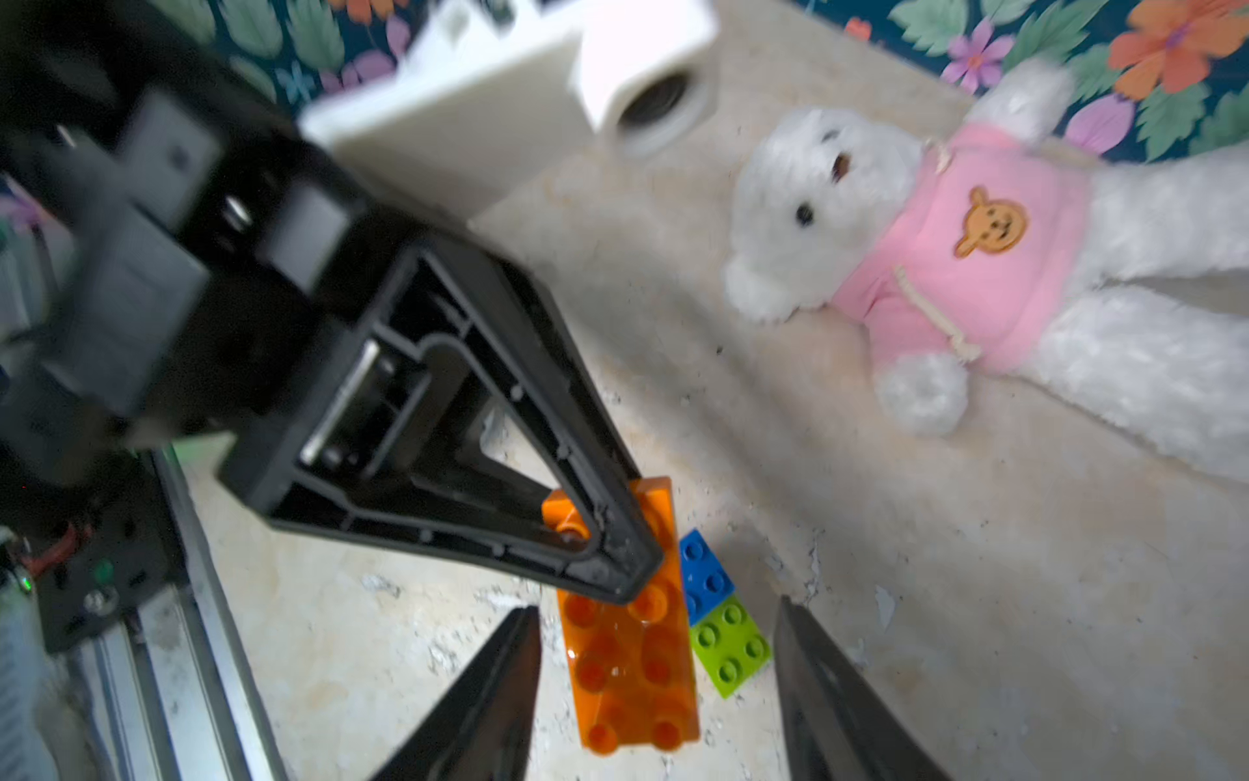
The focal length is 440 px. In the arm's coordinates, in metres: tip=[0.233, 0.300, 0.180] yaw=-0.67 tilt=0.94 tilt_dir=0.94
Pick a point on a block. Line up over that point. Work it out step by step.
Block: pixel (726, 638)
Going straight down, the gripper lands at: (661, 626)
Gap right in the picture ≈ 0.030 m
Gap up in the picture ≈ -0.004 m
Picture right, in the arm's axes = (cos(yaw), sin(yaw)) = (cos(-0.67), sin(-0.67)) = (0.784, -0.621)
Picture up, in the arm's axes = (-sin(yaw), cos(yaw)) = (0.621, 0.784)
Move = gap right * picture right + gap up * picture up = 0.030 * (0.784, -0.621) + (-0.004) * (0.621, 0.784) = (0.021, -0.022) m
Goal = tip + move = (0.233, 0.300) + (0.021, -0.022) = (0.254, 0.278) m
Length of the move = sqrt(0.021^2 + (-0.022)^2) = 0.030 m
Already lined up (within 0.02 m)? 0.030 >= 0.02, so no
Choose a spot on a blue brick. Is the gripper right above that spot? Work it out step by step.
Blue brick: pixel (709, 587)
Going straight down, the gripper lands at: (661, 626)
Gap right in the picture ≈ 0.023 m
Gap up in the picture ≈ 0.016 m
Picture right, in the arm's axes = (cos(yaw), sin(yaw)) = (cos(-0.67), sin(-0.67)) = (0.784, -0.621)
Picture up, in the arm's axes = (-sin(yaw), cos(yaw)) = (0.621, 0.784)
Move = gap right * picture right + gap up * picture up = 0.023 * (0.784, -0.621) + 0.016 * (0.621, 0.784) = (0.028, -0.002) m
Goal = tip + move = (0.233, 0.300) + (0.028, -0.002) = (0.261, 0.298) m
Length of the move = sqrt(0.028^2 + (-0.002)^2) = 0.028 m
Lined up (within 0.02 m)? 0.028 >= 0.02, so no
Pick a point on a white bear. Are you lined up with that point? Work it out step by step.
White bear: pixel (1138, 356)
Going straight down, the gripper lands at: (661, 626)
Gap right in the picture ≈ 0.237 m
Gap up in the picture ≈ 0.113 m
Picture right, in the arm's axes = (cos(yaw), sin(yaw)) = (cos(-0.67), sin(-0.67)) = (0.784, -0.621)
Picture up, in the arm's axes = (-sin(yaw), cos(yaw)) = (0.621, 0.784)
Move = gap right * picture right + gap up * picture up = 0.237 * (0.784, -0.621) + 0.113 * (0.621, 0.784) = (0.256, -0.059) m
Goal = tip + move = (0.233, 0.300) + (0.256, -0.059) = (0.489, 0.241) m
Length of the move = sqrt(0.256^2 + (-0.059)^2) = 0.263 m
Lined up (within 0.02 m)? 0.263 >= 0.02, so no
